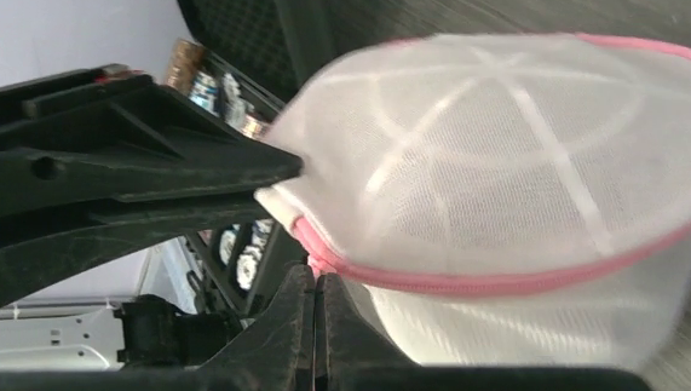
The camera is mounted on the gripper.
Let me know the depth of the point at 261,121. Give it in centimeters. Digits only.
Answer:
51.3
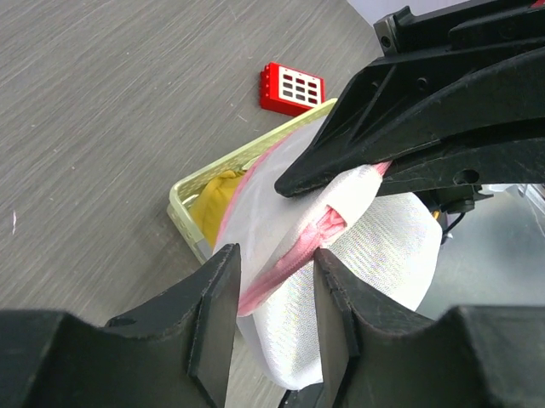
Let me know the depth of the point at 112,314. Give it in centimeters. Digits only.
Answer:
41.0
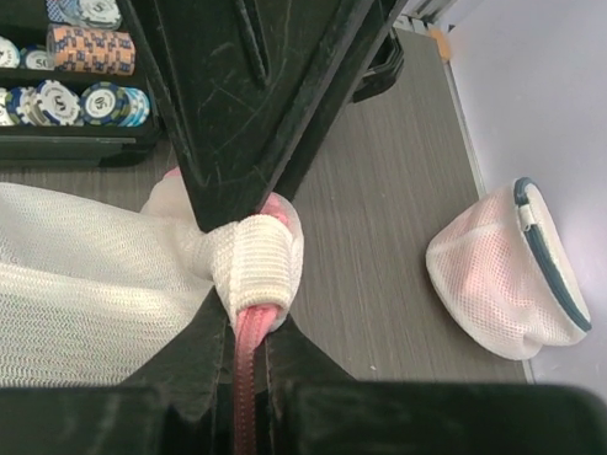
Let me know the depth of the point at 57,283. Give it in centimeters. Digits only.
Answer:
13.6
